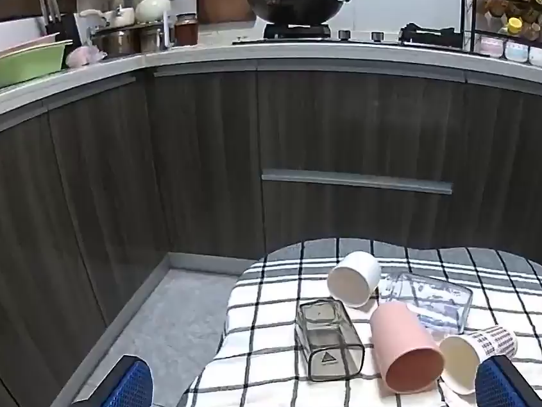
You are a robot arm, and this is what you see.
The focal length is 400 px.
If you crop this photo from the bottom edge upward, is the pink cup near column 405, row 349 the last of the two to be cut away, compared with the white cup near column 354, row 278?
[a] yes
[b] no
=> b
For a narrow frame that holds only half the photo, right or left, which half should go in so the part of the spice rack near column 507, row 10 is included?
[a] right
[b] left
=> a
